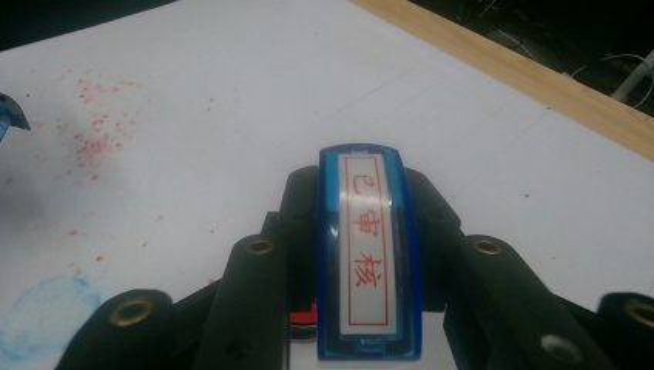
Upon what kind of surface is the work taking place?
A white tabletop with ink marks.
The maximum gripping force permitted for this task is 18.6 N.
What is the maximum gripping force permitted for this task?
The maximum permitted gripping force is 18.6 N.
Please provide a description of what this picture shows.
A black two-fingered gripper holds a blue stamp with a white label bearing red Chinese characters above a white surface marked with red specks and a blue smudge.
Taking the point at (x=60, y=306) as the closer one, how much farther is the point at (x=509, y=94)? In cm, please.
12.8
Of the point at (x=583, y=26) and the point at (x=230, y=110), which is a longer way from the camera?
point at (x=583, y=26)
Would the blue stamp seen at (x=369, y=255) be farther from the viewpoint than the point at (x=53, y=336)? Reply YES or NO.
NO.
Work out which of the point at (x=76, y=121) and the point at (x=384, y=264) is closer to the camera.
point at (x=384, y=264)
